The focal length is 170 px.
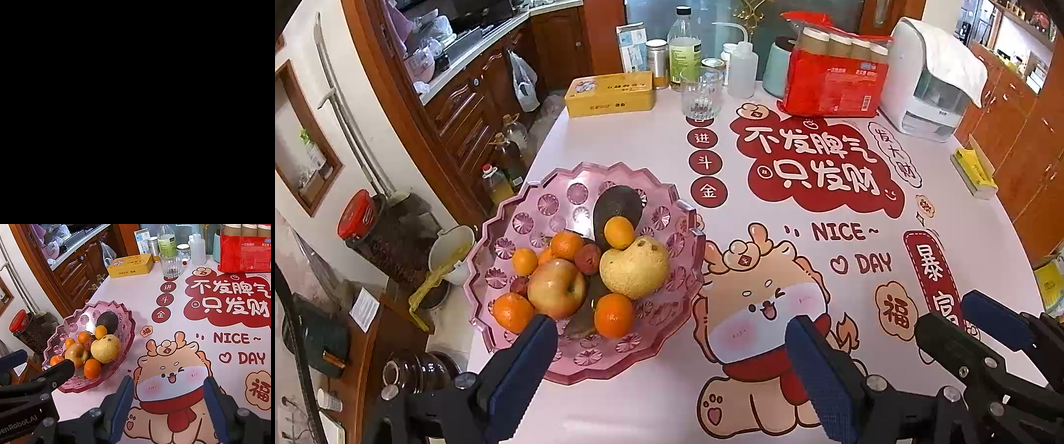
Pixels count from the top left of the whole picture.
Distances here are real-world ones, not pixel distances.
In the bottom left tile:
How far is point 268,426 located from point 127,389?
3.68 inches

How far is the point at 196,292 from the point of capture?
0.485 meters

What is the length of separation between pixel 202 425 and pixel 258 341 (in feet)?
0.794

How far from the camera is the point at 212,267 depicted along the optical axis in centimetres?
55.9

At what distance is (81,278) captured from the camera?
5.030 ft

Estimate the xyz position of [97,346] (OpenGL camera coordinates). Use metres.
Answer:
(-0.082, -0.027, -0.354)

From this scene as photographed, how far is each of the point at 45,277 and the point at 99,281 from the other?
0.741 meters

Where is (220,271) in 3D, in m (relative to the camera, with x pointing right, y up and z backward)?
(0.306, 0.241, -0.528)

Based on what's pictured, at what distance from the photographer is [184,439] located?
0.827 ft

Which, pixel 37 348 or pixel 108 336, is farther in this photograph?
pixel 37 348

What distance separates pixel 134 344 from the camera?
1.399 feet

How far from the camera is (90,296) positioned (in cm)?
166.4

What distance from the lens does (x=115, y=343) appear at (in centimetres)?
35.5

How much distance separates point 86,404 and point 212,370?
0.985 ft

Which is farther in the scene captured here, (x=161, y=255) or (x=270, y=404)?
(x=161, y=255)

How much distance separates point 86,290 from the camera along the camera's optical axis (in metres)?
1.608

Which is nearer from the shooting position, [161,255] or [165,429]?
[165,429]
